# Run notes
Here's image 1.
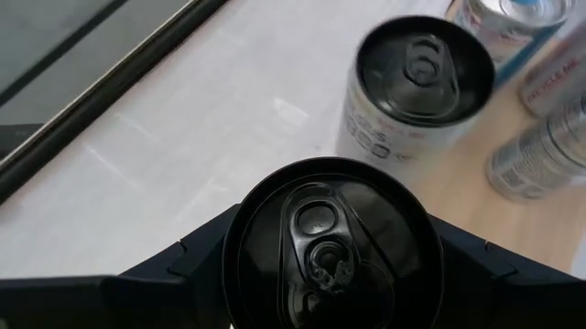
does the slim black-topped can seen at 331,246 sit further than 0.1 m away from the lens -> no
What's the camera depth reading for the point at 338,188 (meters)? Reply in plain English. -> It's about 0.077 m away.
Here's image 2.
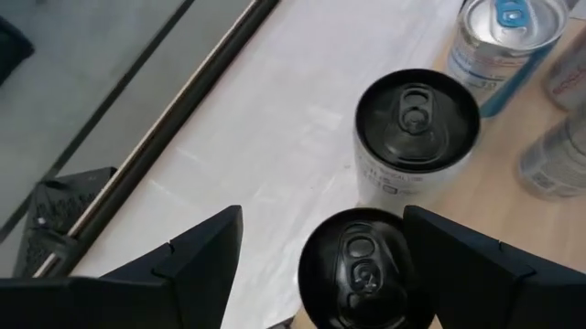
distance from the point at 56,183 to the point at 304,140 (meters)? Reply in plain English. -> I'd say 0.659 m.
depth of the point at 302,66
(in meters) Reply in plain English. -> Around 0.443 m.
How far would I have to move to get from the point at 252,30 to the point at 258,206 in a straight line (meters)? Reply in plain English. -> My estimate is 0.279 m.
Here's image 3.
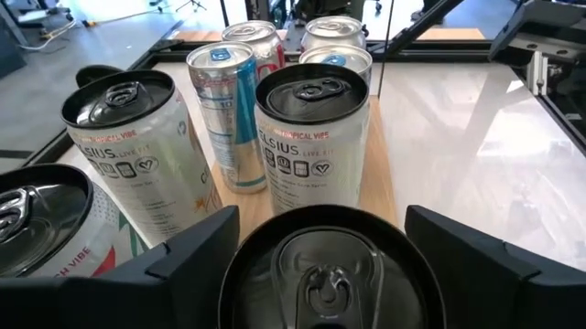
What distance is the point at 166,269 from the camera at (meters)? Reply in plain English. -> Roughly 0.062 m from the viewpoint.
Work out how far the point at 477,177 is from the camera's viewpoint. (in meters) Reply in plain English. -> Roughly 0.371 m from the viewpoint.
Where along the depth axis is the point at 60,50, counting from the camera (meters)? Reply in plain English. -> Roughly 2.540 m from the viewpoint.
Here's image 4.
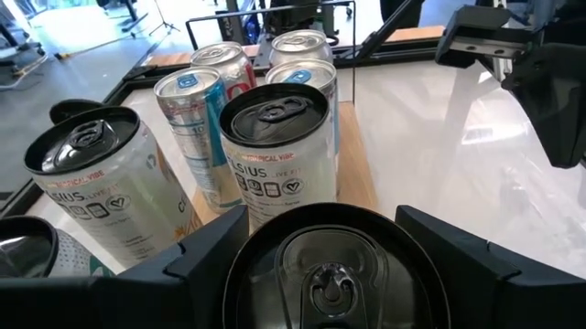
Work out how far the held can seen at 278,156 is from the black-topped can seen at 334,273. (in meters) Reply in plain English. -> About 0.073 m, straight-line.
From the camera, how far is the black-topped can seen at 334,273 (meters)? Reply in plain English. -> 0.075 m, roughly.
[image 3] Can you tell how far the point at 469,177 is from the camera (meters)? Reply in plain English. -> Roughly 0.371 m.
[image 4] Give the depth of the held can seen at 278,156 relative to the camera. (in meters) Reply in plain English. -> Approximately 0.139 m.
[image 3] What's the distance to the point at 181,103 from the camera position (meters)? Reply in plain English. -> About 0.163 m from the camera.
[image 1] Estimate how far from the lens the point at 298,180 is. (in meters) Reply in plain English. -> Close to 0.078 m.
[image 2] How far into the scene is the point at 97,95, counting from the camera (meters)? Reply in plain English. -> It's roughly 1.501 m from the lens.
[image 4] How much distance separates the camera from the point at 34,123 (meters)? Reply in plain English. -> About 1.947 m from the camera.
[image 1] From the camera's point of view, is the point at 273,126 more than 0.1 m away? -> yes
